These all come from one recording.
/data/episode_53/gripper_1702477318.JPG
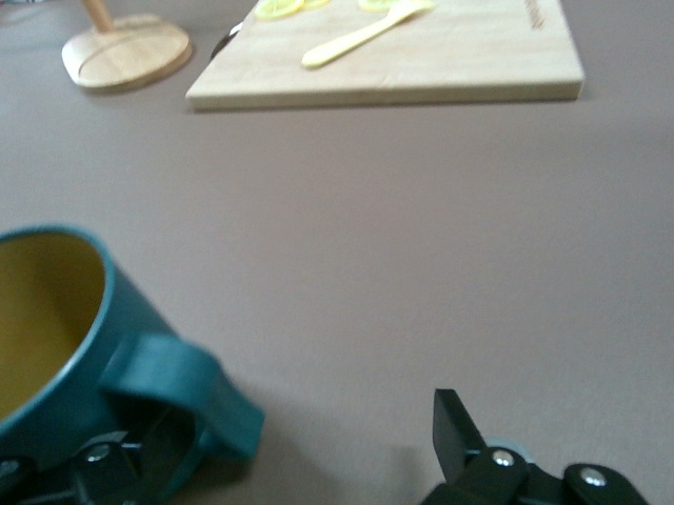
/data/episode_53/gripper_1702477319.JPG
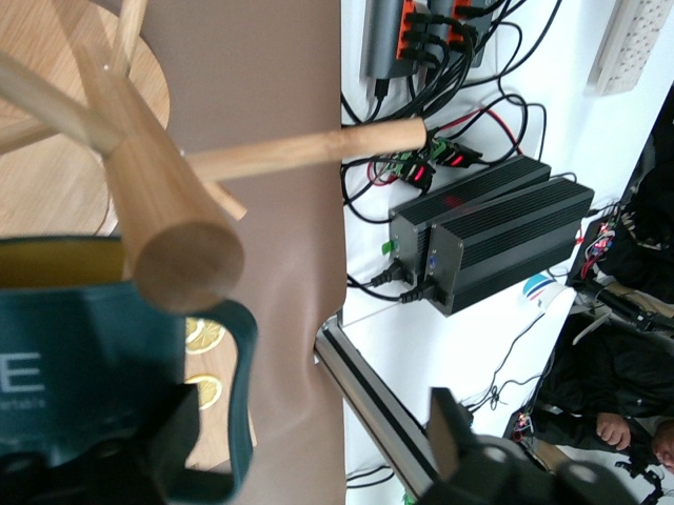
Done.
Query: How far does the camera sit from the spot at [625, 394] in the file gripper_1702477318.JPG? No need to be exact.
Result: 170 mm
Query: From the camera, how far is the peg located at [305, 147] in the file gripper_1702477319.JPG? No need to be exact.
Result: 122 mm
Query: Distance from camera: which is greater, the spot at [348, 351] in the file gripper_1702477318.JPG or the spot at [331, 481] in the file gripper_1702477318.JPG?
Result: The spot at [348, 351] in the file gripper_1702477318.JPG
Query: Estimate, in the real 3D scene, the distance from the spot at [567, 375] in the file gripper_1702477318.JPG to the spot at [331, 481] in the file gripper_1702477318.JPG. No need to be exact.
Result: 112 mm
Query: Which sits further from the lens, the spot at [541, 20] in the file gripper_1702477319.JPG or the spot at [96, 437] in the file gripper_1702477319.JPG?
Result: The spot at [541, 20] in the file gripper_1702477319.JPG
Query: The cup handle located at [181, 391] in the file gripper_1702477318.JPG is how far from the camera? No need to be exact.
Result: 113 mm
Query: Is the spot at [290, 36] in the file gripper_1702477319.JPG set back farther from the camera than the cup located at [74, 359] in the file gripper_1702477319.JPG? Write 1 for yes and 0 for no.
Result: 1
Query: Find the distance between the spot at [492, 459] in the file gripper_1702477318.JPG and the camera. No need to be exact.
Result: 104 mm
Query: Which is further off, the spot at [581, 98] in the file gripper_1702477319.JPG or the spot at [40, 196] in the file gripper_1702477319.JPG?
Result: The spot at [581, 98] in the file gripper_1702477319.JPG
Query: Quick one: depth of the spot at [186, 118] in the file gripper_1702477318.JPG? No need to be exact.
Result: 375 mm
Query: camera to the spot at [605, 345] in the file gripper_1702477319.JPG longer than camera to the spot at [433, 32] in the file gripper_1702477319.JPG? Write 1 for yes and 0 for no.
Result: 1
